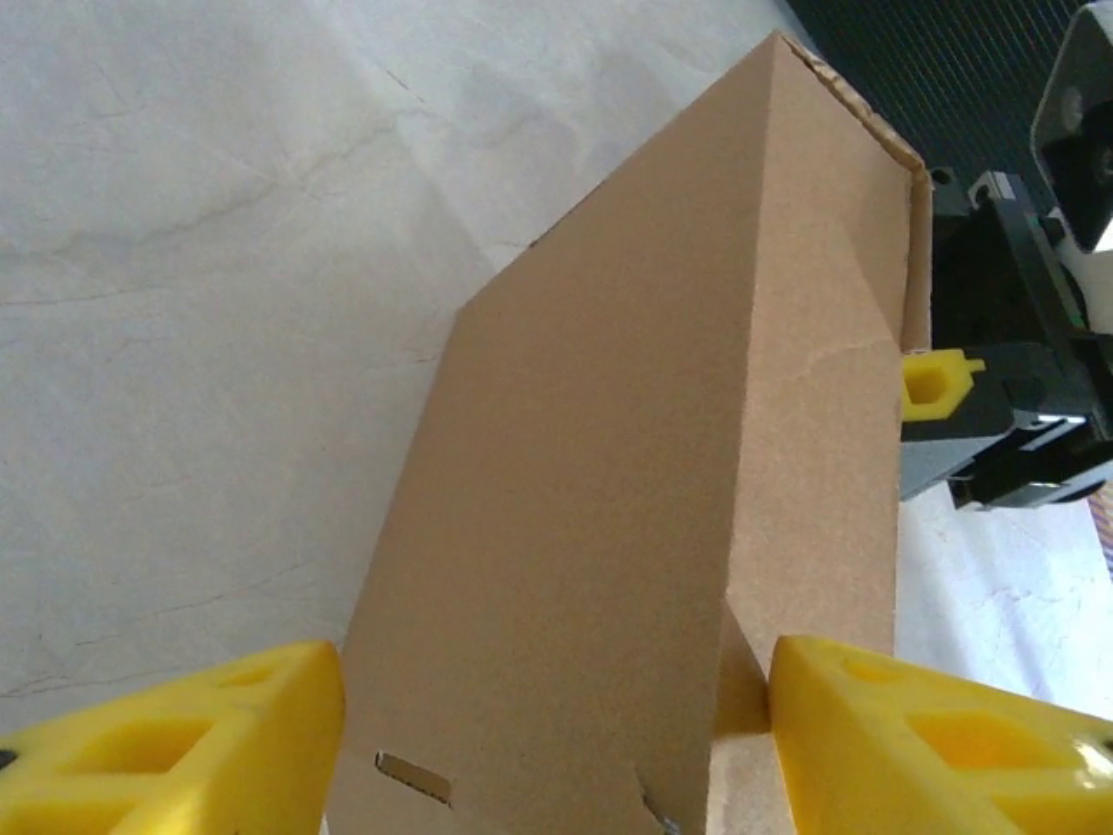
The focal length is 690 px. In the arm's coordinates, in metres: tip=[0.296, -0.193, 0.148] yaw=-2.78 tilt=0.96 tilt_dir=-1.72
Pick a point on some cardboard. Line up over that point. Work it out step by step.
Cardboard: at (647, 487)
Spot straight below the gripper: (286, 670)
Offset right in the image ≈ 0.022 m
Offset up in the image ≈ 0.030 m
Image right, in the arm's axes = (cos(yaw), sin(yaw)) = (cos(-2.78), sin(-2.78)) = (-0.935, -0.354)
Image up, in the arm's axes = (-sin(yaw), cos(yaw)) = (0.354, -0.935)
Move = offset right × image right + offset up × image up = 0.022 × (-0.935, -0.354) + 0.030 × (0.354, -0.935) = (-0.010, -0.036) m
New position = tip + move = (0.296, -0.193) + (-0.010, -0.036) = (0.286, -0.229) m
Distance to move = √((-0.010)² + (-0.036)²) = 0.037 m
Lined up already (within 0.02 m)? 0.037 ≥ 0.02, so no
